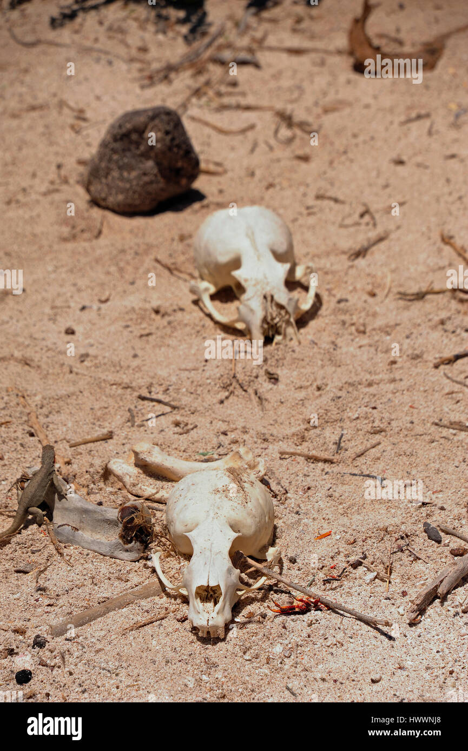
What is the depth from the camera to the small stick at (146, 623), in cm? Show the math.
Edge pixels: (122, 631), (169, 614)
Physical span across the line of sight: about 22.9 cm
Span in the image = sqrt((169 - 122)^2 + (631 - 614)^2) = 50 px
Focal length: about 620 px
Depth = focal length * physical span / span in the image = 620 * 22.9 / 50 = 284.0 cm
